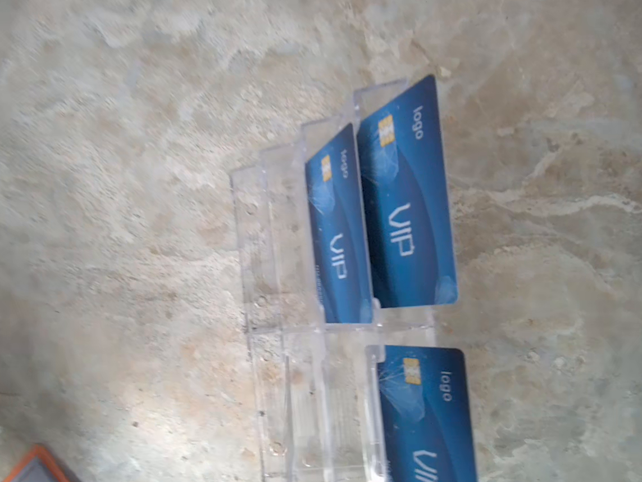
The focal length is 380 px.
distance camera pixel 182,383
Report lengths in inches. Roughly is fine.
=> That's 10 inches.
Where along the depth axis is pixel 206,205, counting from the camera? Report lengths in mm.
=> I'd estimate 275 millimeters.
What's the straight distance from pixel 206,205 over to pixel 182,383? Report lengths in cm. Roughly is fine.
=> About 12 centimeters apart.
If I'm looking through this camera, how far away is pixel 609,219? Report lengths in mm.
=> The depth is 269 millimeters.
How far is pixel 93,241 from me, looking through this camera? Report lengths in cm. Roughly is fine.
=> Roughly 27 centimeters.
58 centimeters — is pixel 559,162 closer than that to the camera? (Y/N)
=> Y
